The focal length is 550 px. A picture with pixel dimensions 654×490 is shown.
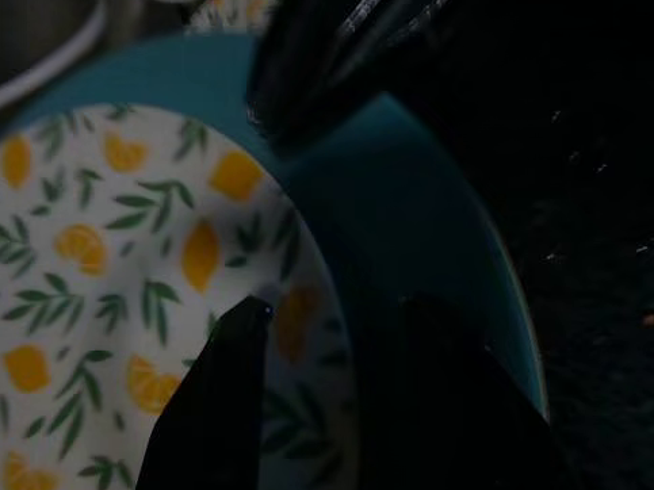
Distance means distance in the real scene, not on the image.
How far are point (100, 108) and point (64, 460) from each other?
0.329 feet

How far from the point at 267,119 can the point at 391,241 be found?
0.134 feet

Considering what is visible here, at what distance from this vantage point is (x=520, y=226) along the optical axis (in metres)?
0.139

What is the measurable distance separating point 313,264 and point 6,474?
0.108m

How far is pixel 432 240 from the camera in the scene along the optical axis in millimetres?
113

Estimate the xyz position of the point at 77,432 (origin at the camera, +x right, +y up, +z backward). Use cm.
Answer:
(-6.7, -5.1, -14.4)

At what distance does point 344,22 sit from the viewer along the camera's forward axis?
0.110 m

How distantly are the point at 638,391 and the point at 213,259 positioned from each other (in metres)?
0.101

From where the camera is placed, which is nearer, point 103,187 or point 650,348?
point 650,348

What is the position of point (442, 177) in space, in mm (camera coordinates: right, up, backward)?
(23, 14, -114)

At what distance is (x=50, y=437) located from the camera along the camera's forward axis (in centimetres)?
14.6

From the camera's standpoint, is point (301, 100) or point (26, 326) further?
point (26, 326)

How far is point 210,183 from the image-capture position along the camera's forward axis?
143 mm

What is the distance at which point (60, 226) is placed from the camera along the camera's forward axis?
0.162 metres

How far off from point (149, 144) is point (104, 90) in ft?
0.084

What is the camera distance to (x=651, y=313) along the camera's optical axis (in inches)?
4.85

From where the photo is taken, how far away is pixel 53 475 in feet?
0.467

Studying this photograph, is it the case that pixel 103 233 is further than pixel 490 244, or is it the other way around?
pixel 103 233

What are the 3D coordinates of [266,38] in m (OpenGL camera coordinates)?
(-0.014, 0.048, -0.125)

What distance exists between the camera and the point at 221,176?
141mm

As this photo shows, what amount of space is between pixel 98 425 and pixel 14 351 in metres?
0.040
